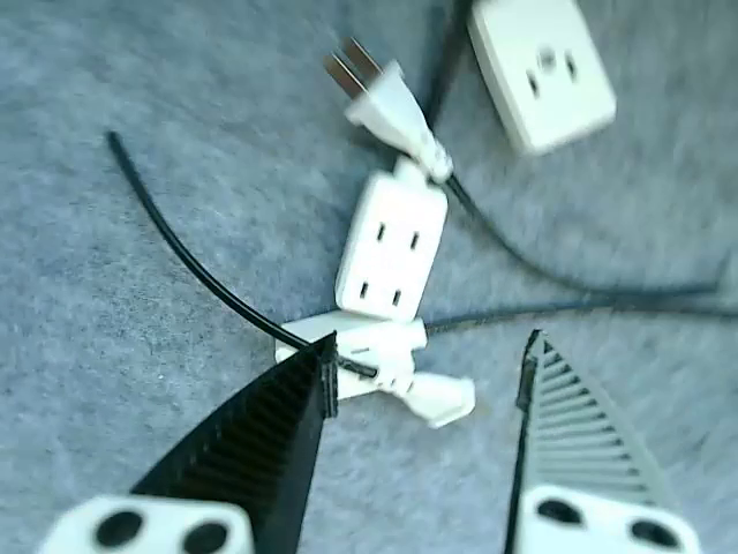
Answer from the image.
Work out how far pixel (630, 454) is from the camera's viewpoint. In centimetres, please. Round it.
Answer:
Its depth is about 9 centimetres.
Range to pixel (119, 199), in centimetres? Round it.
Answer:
I'd estimate 19 centimetres.
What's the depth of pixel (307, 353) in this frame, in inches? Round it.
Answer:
The camera is 5 inches from pixel (307, 353).
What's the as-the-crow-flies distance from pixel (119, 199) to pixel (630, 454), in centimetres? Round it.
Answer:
The distance is about 18 centimetres.
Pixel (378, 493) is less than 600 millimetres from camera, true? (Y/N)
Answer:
Y
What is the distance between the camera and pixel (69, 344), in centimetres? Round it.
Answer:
The camera is 21 centimetres from pixel (69, 344).
